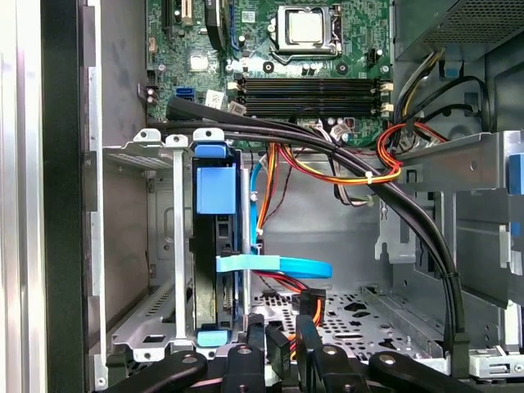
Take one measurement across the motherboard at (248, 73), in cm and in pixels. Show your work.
True size ≈ 24.2 cm
Edges: (148, 73), (390, 73)
Size in the image = 390 − 148 = 242 px
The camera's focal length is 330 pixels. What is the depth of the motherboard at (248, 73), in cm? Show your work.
Depth = focal length × true size / size in the image = 330 × 24.2 / 242 = 33.0 cm
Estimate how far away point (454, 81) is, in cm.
30.3
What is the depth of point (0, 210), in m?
0.330
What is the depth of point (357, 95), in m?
0.326
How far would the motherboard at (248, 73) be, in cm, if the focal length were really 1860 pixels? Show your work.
Depth = focal length × true size / size in the image = 1860 × 24.2 / 242 = 186.0 cm
